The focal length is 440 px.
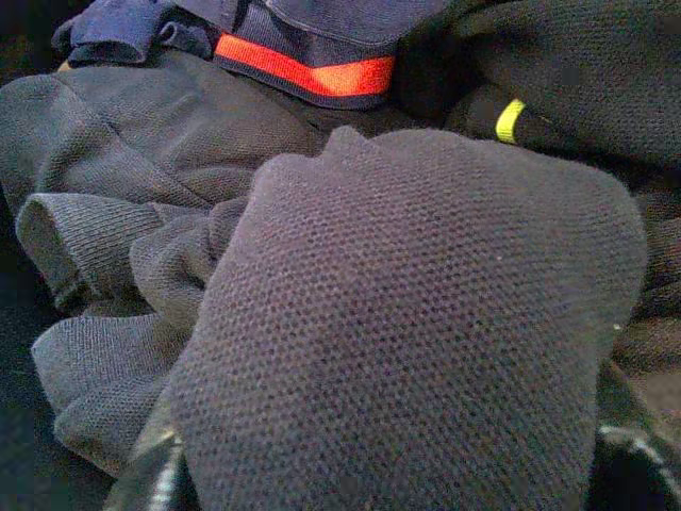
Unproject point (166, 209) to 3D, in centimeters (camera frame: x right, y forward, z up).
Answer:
(-4.6, 11.2, 1.2)

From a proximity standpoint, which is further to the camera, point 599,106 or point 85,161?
point 85,161

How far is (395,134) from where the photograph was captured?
74mm

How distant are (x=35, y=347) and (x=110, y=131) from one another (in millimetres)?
68

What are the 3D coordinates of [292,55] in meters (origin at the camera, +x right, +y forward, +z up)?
(-0.019, 0.155, 0.071)

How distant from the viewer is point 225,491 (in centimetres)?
5.4

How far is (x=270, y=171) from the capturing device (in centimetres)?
7.3

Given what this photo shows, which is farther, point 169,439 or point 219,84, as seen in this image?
point 219,84

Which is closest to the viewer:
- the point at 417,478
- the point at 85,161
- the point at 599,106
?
the point at 417,478

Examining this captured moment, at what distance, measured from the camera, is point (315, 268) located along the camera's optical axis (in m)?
0.057

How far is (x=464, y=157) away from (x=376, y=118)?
0.102 meters

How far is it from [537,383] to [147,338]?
0.077 meters

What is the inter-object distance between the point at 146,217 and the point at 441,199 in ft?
0.263

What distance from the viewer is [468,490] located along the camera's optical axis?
53mm

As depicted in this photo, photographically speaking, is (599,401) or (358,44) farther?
(358,44)

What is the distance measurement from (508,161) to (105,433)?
0.088 m

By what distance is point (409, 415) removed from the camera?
0.176 ft

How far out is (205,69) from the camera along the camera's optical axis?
163 mm

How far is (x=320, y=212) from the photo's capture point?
0.200 ft

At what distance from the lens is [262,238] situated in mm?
62

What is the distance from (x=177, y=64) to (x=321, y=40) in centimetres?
5.7

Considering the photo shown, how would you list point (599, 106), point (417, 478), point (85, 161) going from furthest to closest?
point (85, 161), point (599, 106), point (417, 478)

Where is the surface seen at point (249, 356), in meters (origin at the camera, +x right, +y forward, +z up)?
(-0.013, 0.056, -0.013)
